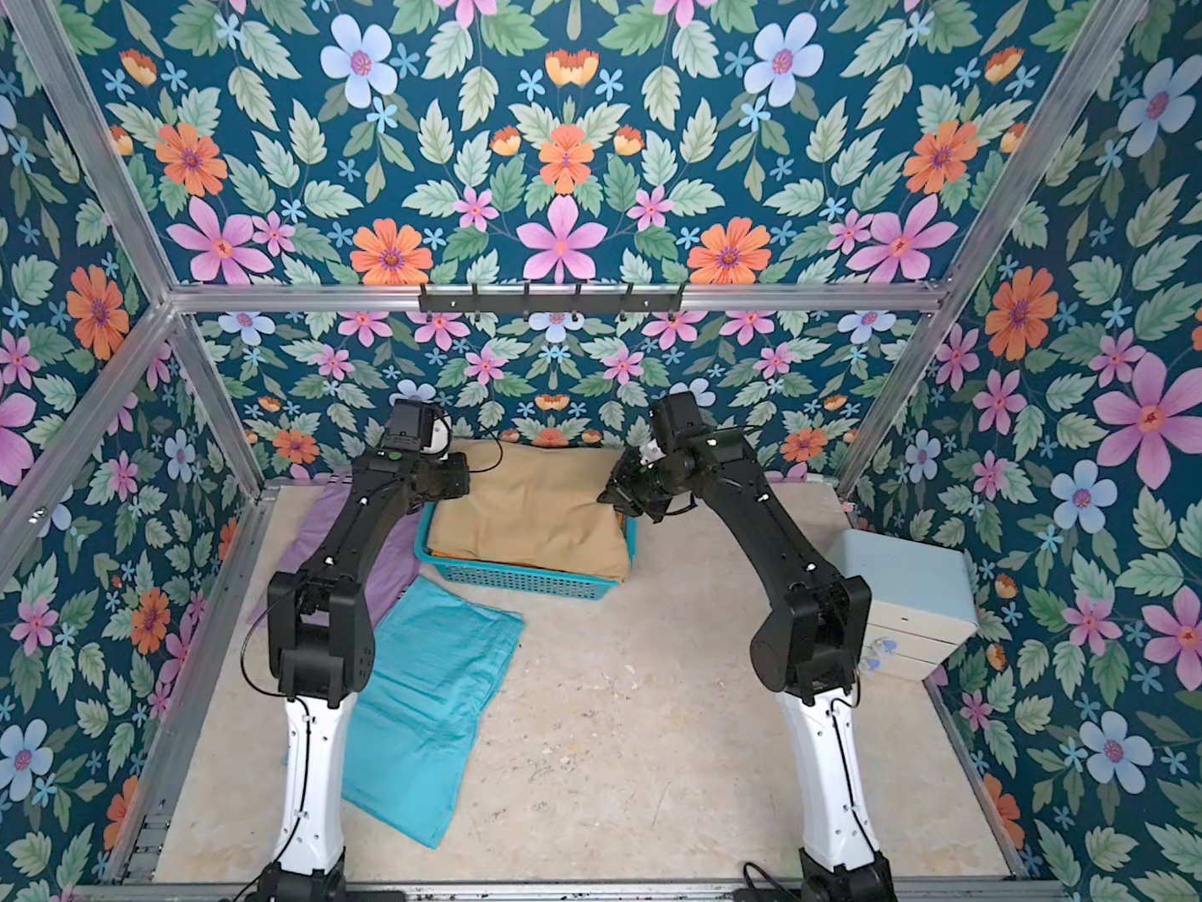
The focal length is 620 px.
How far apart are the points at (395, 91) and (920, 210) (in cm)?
72.7
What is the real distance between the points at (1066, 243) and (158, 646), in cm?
137.2
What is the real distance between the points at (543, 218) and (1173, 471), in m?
0.790
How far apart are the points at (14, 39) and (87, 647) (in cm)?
71.2
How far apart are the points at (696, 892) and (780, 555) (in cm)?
45.4
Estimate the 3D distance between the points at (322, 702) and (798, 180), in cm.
89.5
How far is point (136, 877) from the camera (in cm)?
81.1
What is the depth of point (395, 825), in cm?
82.2
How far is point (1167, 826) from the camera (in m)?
0.657
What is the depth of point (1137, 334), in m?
0.682
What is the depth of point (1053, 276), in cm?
78.9
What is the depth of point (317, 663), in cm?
62.2
